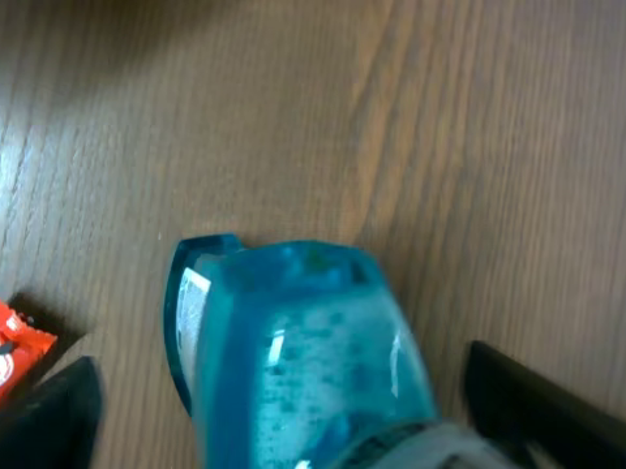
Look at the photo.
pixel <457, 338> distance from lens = 23.5 cm
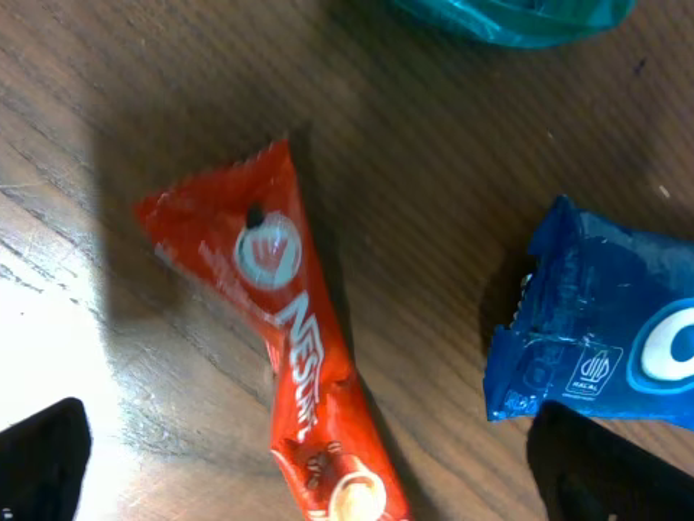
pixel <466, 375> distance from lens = 14.7 cm
